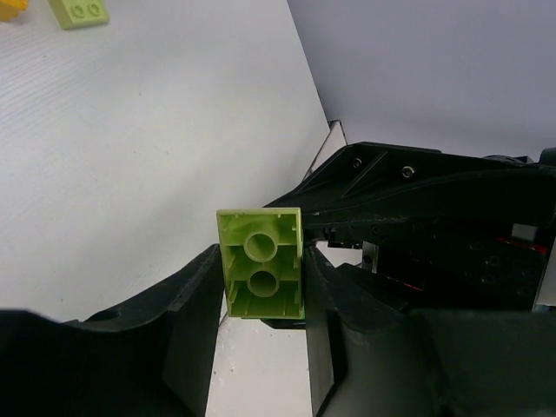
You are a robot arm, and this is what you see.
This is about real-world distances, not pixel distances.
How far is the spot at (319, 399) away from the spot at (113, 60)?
Approx. 0.354 m
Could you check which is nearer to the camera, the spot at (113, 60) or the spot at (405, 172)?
The spot at (405, 172)
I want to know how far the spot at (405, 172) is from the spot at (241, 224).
Approx. 0.091 m
